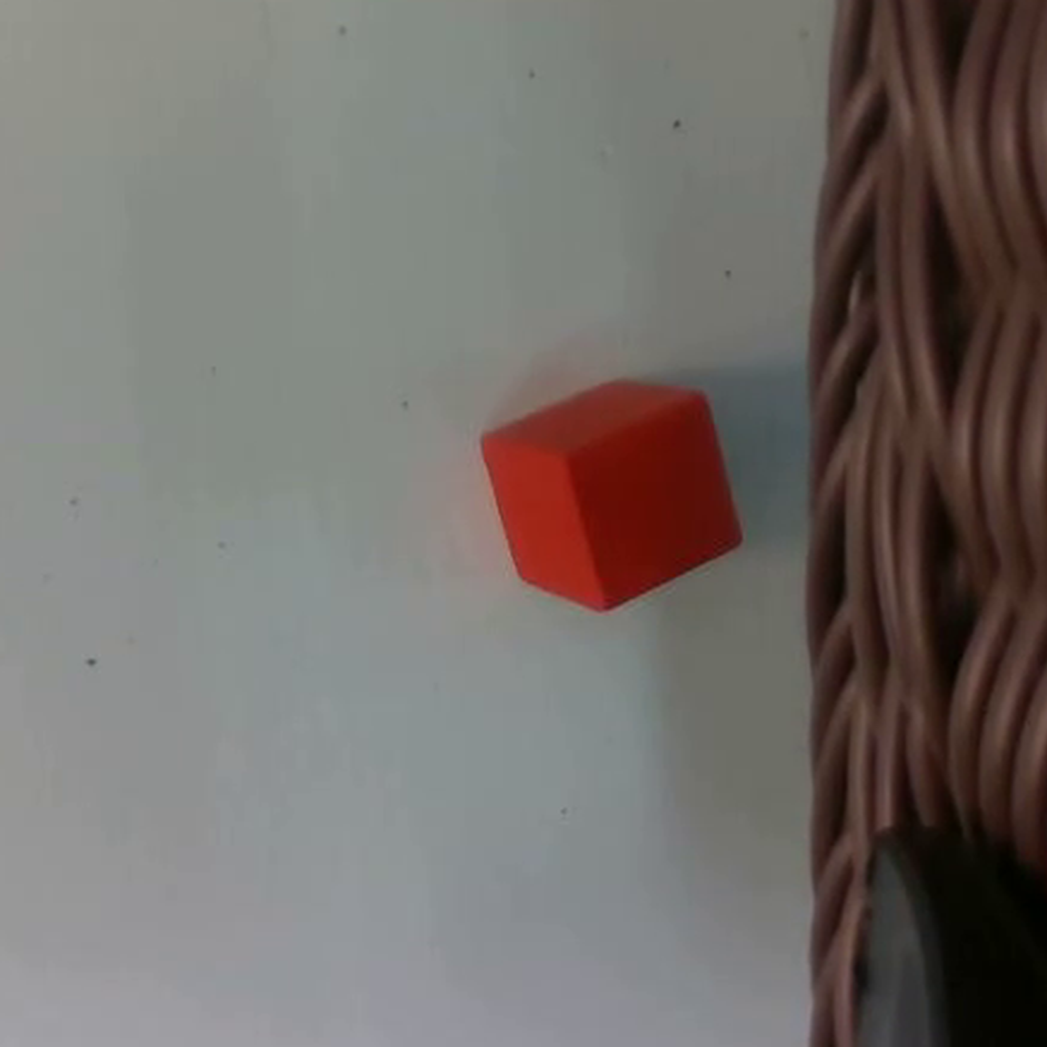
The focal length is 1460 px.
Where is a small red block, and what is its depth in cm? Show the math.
Location: (607, 477)
Edges: (504, 526), (722, 462)
Size in pixels = sqrt((722 - 504)**2 + (526 - 462)**2) = 227 px
True size ~ 3.9 cm
Depth = focal length * true size / size in pixels = 1460 * 3.9 / 227 = 25.1 cm
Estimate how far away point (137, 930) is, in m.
0.242
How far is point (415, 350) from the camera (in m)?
0.249
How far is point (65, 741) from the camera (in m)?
0.232
